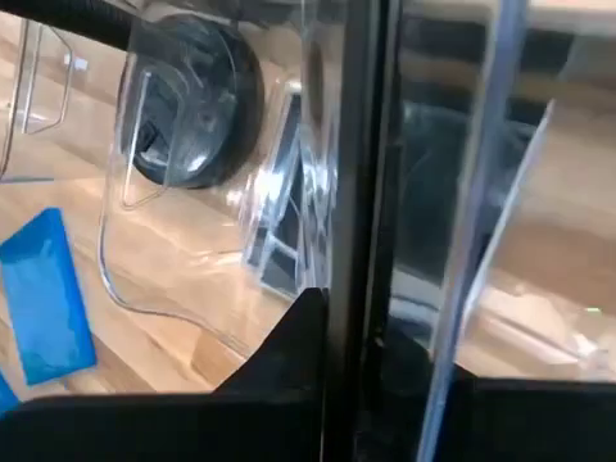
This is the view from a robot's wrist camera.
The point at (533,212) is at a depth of 21.6 cm.
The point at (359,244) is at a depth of 6.7 cm.
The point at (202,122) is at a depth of 29.0 cm.
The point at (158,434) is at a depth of 3.4 cm.
